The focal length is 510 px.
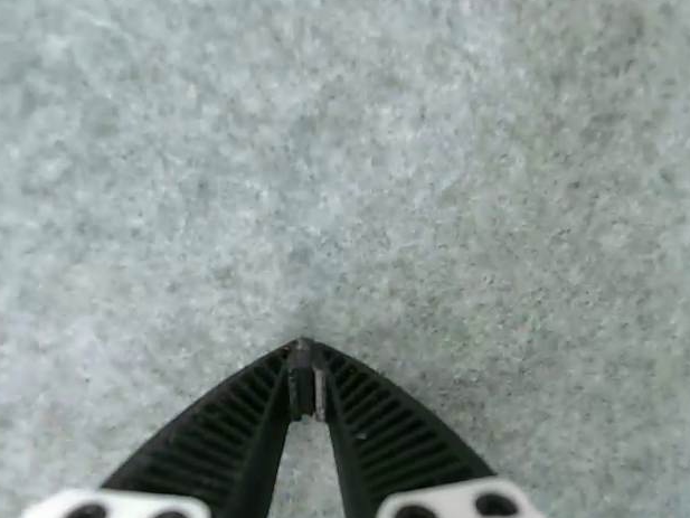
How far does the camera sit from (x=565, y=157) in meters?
0.120

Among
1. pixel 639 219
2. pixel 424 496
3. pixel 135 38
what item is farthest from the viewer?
pixel 639 219

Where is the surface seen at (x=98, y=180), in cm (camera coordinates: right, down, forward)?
(-5.3, -1.7, 10.8)

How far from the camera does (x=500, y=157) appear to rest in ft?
0.388

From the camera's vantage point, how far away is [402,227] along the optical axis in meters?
0.118

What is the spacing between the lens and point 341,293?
0.391 feet

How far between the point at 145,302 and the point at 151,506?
0.052 m

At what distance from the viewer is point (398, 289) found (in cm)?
12.1

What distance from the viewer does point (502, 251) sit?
0.122 metres

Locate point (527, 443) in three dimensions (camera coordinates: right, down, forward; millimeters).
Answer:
(46, 47, 132)

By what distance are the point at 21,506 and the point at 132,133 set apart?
91 mm

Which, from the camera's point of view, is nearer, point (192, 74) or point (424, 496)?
point (424, 496)

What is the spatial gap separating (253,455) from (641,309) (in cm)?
10.1

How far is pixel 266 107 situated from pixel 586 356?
98 mm

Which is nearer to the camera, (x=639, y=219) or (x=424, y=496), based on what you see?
(x=424, y=496)

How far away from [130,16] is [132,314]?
63 mm

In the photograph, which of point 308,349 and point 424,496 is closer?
point 424,496

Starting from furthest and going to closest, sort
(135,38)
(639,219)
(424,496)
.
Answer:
(639,219) > (135,38) > (424,496)

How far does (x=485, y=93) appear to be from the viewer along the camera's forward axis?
0.115 meters

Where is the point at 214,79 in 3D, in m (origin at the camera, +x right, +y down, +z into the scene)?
(-0.028, -0.038, 0.108)

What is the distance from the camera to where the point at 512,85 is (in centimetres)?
11.6

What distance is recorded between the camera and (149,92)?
0.107m

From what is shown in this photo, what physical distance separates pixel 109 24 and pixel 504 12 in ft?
0.276
